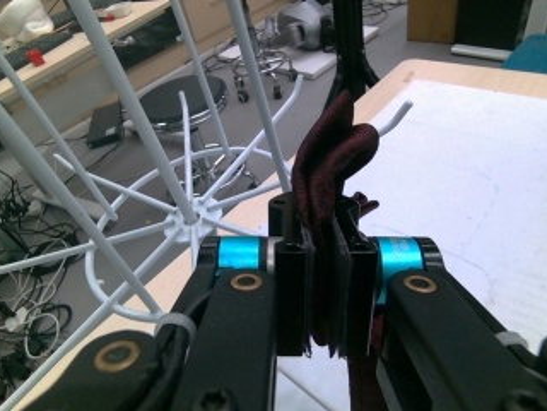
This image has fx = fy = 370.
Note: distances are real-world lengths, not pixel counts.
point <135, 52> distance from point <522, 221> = 264.2 cm
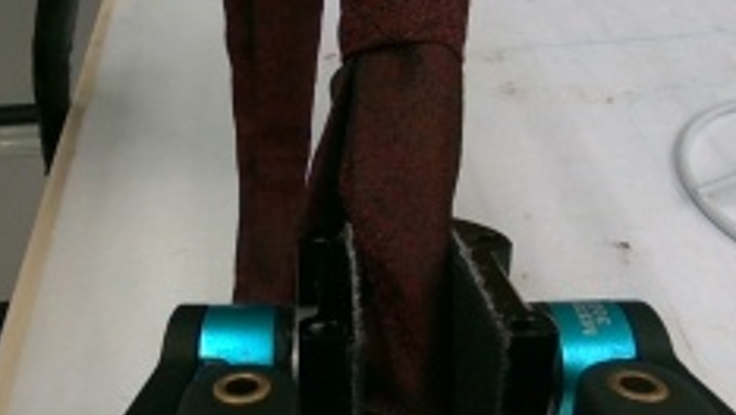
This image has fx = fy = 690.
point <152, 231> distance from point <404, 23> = 25.8 cm
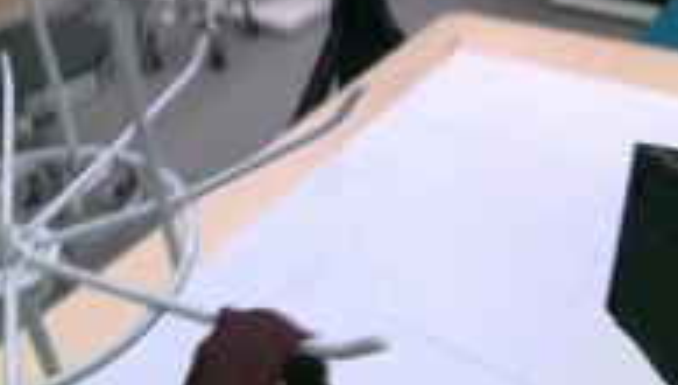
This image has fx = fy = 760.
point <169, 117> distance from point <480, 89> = 141.0 cm
